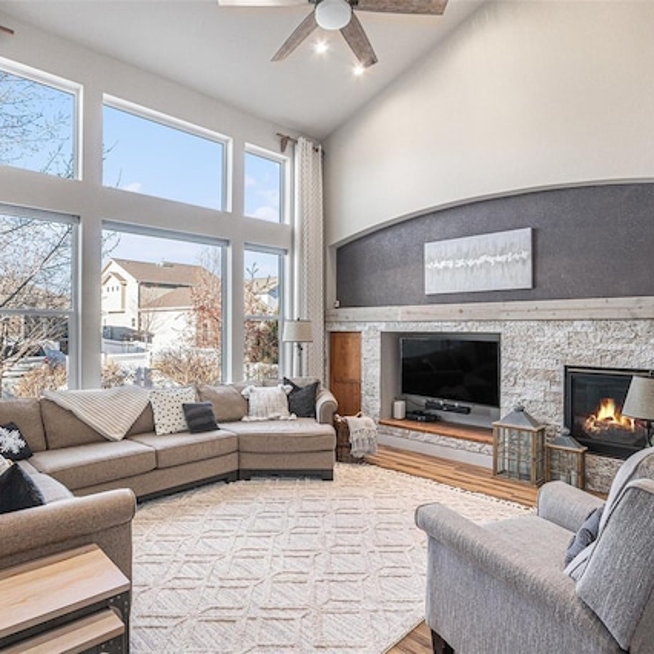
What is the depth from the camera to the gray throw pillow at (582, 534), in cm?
160.1
